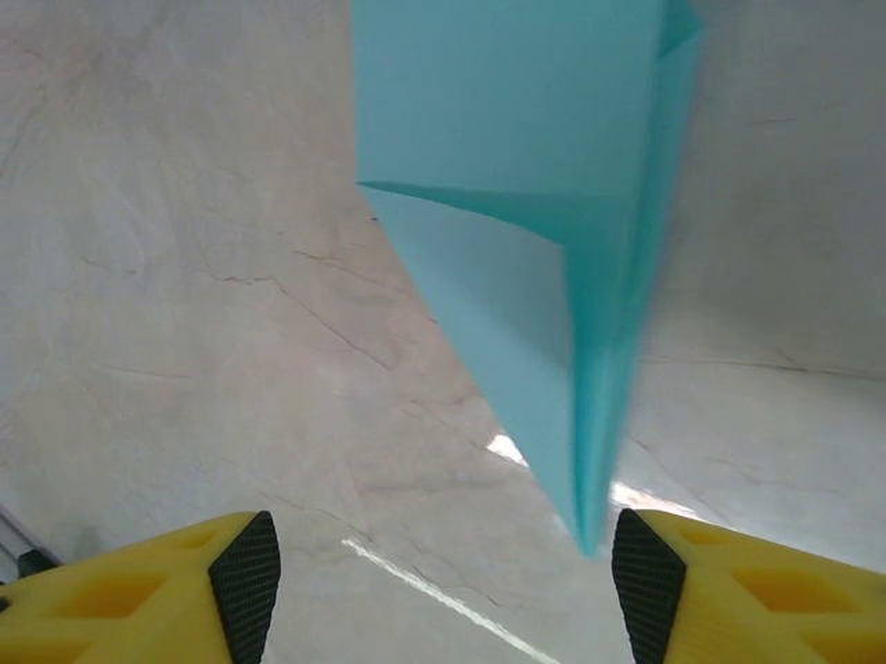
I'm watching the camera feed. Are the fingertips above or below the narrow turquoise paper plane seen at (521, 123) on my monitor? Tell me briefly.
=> In the picture, the fingertips are below the narrow turquoise paper plane seen at (521, 123).
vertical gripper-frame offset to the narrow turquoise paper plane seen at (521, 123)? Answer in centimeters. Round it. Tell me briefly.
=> Around 6 cm up, I think.
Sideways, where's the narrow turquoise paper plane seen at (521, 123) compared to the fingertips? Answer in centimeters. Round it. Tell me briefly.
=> Just about 2 cm to the right.
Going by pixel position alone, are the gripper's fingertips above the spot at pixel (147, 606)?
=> Yes.
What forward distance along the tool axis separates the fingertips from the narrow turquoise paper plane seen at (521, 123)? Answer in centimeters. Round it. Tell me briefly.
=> About 8 cm along the axis.
